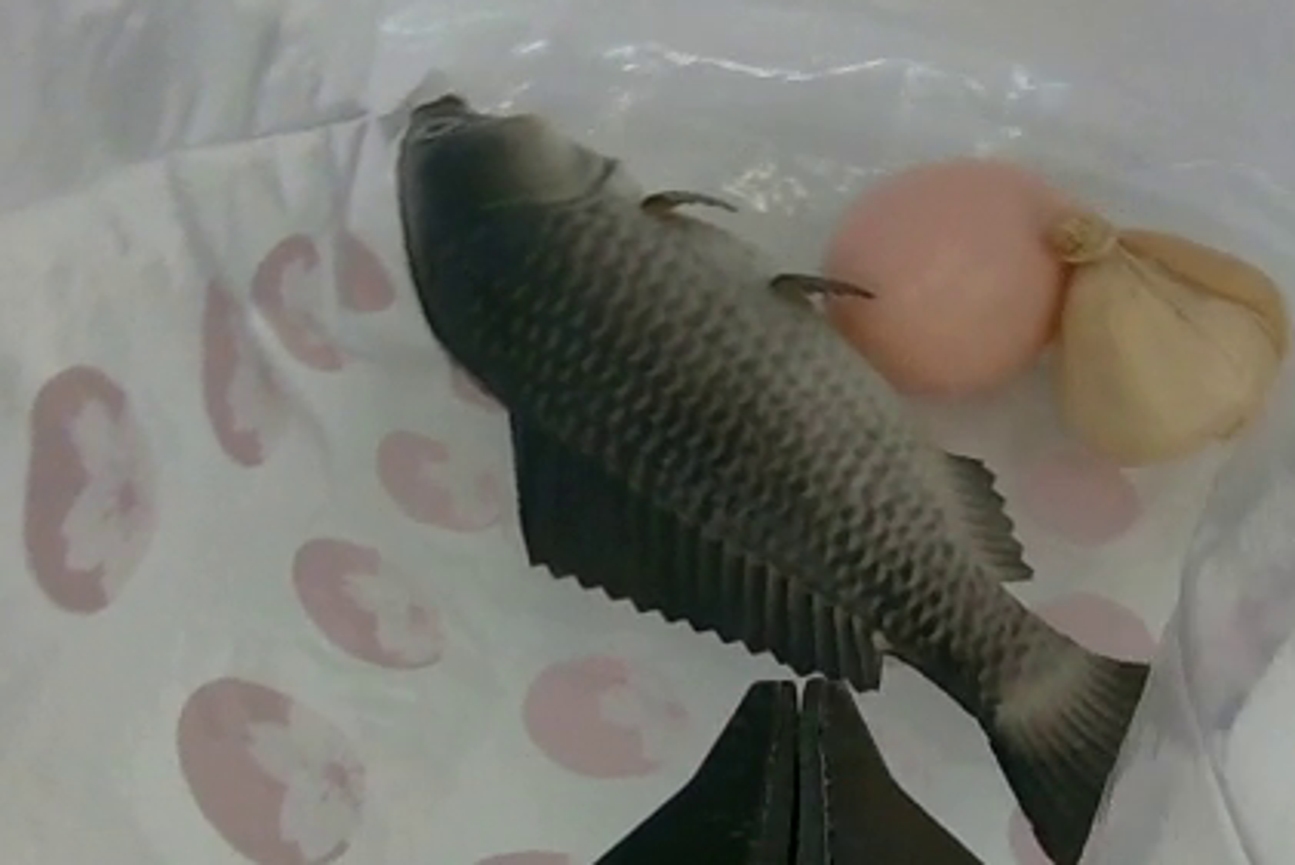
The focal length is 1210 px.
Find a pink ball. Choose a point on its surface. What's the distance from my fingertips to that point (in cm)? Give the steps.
Where the fingertips would meet: pixel (798, 714), depth ≈ 14.9 cm
Pink ball: pixel (942, 241), depth ≈ 23.2 cm
Ahead = object depth - fingertip depth = 23.2 - 14.9 = 8.3 cm
Right of the fingertips ≈ 2.8 cm
Down from the fingertips ≈ -8.0 cm
Straight-line distance = √(ahead² + right² + down²) = √(8.3² + 2.8² + (-8.0)²) = 11.9 cm
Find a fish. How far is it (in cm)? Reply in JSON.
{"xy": [724, 472], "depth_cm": 21.3}
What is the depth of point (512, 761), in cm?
27.1
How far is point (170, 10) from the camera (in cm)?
30.3
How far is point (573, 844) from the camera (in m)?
0.27
